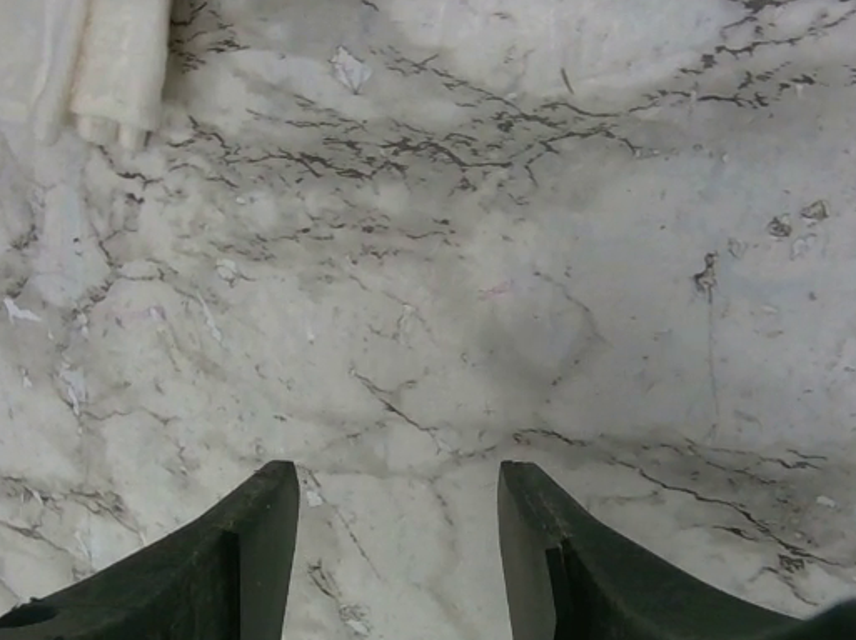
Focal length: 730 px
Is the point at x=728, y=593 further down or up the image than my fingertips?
down

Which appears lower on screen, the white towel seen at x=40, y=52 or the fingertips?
the fingertips

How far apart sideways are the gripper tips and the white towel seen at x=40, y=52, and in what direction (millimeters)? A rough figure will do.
108 mm to the left

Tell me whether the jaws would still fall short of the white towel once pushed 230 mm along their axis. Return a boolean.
false

